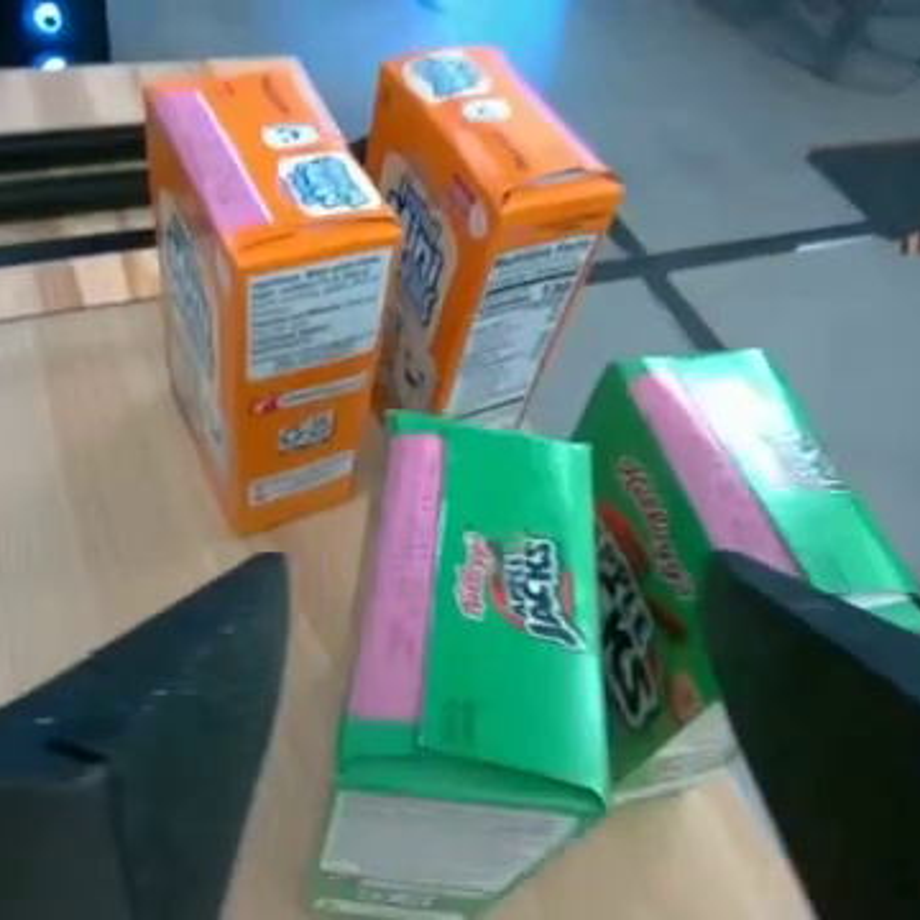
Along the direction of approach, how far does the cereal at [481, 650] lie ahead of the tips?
18mm in the pointing direction.
